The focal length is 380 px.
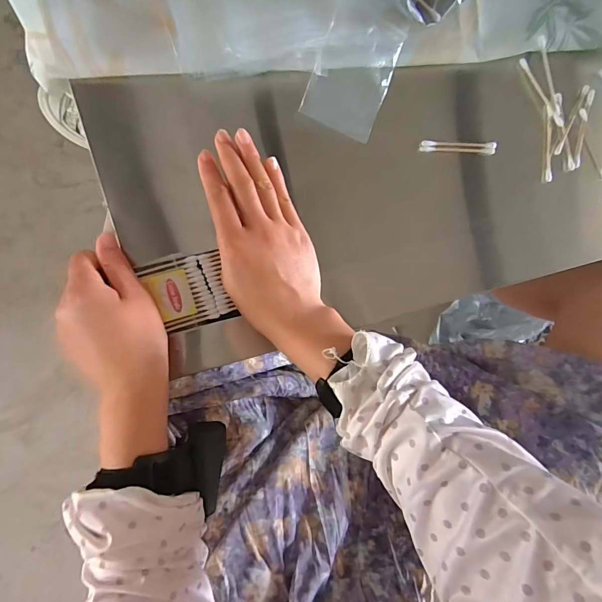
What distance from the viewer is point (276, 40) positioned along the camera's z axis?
297 mm

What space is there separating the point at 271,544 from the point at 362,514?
0.107 m

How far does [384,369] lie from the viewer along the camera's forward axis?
0.850 ft

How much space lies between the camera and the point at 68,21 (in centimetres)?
28.3

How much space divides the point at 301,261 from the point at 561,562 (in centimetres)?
23.9

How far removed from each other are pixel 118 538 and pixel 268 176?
0.900 feet

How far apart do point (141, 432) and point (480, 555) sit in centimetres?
22.5

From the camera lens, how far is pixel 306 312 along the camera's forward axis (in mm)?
299

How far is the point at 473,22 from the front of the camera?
330mm

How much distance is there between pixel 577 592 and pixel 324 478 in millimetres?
216

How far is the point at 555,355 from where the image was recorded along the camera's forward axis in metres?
0.409

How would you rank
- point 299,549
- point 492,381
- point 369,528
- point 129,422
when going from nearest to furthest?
1. point 129,422
2. point 299,549
3. point 369,528
4. point 492,381

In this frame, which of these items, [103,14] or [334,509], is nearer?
[103,14]

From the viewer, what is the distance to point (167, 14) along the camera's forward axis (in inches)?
11.39

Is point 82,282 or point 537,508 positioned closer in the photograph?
point 537,508

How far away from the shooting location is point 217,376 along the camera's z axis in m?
0.364

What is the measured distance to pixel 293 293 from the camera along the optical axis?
295 mm

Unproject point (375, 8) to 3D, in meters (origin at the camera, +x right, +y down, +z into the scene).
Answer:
(0.058, -0.231, 0.301)

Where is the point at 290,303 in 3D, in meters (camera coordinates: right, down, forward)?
(-0.008, 0.002, 0.296)

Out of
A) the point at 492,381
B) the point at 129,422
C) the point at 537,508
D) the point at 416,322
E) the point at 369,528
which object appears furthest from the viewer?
the point at 416,322

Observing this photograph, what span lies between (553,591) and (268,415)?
25.9 cm

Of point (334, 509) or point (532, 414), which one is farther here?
point (532, 414)

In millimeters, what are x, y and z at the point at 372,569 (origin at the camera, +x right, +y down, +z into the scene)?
(62, 235, 333)
